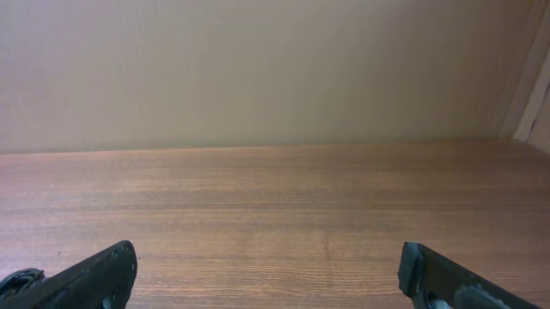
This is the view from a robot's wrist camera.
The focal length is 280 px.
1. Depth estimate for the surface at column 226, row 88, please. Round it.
60 centimetres
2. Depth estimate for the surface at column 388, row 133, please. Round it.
64 centimetres
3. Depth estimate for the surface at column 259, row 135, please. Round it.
64 centimetres
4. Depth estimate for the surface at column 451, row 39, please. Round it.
55 centimetres
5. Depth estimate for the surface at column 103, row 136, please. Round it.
64 centimetres
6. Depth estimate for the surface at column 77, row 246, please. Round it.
36 centimetres
